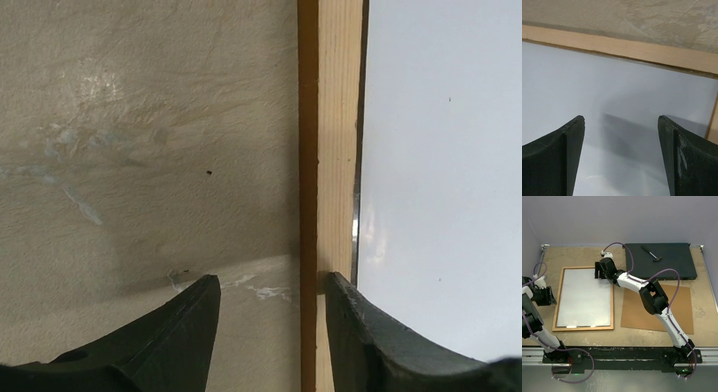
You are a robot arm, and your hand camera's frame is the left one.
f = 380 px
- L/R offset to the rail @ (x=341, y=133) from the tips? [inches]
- Right 1.0 in
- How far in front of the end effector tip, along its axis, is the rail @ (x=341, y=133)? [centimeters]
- 2.7 cm
